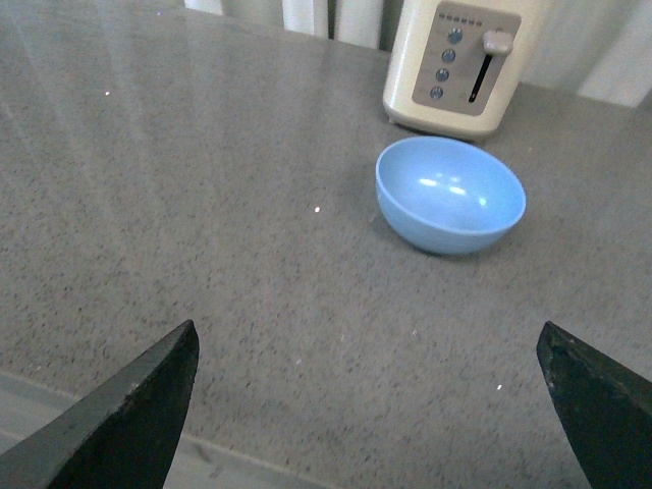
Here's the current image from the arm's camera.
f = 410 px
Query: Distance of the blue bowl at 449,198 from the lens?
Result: 0.407 metres.
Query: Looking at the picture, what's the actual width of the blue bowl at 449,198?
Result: 0.131 metres.
